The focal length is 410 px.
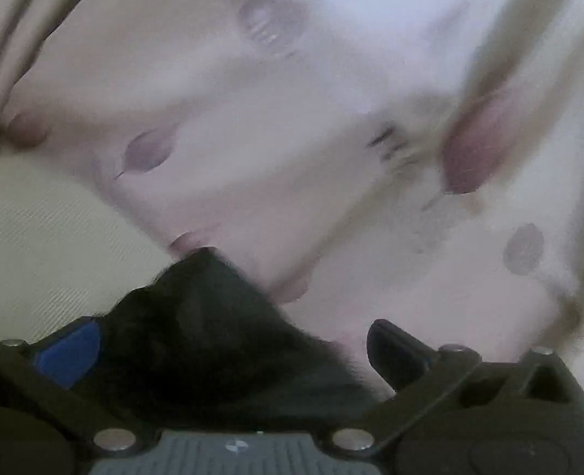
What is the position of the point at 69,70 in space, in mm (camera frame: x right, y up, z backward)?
(-277, 215, -432)

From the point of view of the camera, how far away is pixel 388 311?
1.770 ft

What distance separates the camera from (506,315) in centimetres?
55.1

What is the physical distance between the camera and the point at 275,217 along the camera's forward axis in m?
0.522

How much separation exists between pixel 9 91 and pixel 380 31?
49.3cm

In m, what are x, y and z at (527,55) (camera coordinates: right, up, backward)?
(0.315, 0.228, -0.429)

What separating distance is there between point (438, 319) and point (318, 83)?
0.359m

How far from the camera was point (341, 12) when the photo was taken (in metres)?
0.463

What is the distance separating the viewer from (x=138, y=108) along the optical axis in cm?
47.8

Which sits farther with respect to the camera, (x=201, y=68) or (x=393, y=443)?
(x=201, y=68)

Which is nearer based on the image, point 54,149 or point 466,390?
point 466,390

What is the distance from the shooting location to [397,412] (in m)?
0.073

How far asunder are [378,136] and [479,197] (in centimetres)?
15.8

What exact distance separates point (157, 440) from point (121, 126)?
0.500 metres

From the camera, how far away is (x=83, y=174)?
18.56 inches

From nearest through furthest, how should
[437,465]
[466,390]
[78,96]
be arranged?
[437,465] < [466,390] < [78,96]

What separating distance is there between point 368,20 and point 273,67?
14.2 cm

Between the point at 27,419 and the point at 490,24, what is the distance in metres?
0.600

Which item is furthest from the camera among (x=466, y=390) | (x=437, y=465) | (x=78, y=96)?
(x=78, y=96)

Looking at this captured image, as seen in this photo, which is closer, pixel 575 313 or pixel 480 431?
pixel 480 431

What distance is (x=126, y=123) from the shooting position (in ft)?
1.585

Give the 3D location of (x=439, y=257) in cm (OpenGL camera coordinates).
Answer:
(19.9, -2.7, -52.3)

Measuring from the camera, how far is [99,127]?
1.567 feet
